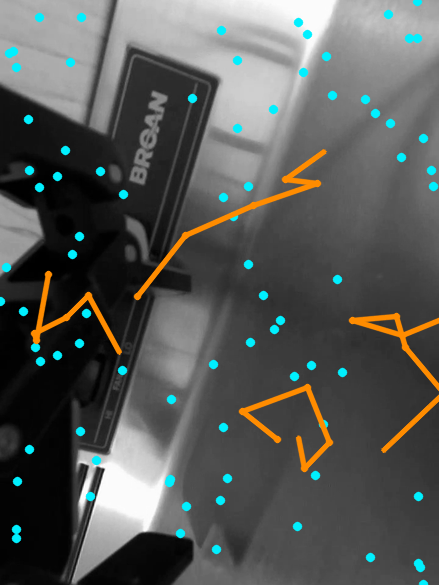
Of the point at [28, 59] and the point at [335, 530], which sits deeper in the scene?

My answer is the point at [28, 59].

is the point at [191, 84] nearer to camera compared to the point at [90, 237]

No.

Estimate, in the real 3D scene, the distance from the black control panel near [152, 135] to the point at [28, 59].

Close to 4.4 centimeters.

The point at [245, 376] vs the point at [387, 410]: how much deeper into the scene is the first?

About 5.3 centimeters.

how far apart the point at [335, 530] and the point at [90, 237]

9.2 centimeters

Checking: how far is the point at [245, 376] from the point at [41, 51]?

They're about 12.3 centimeters apart.

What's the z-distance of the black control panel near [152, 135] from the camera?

That's 15.5 centimeters.

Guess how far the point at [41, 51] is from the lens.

14.9 centimeters from the camera.

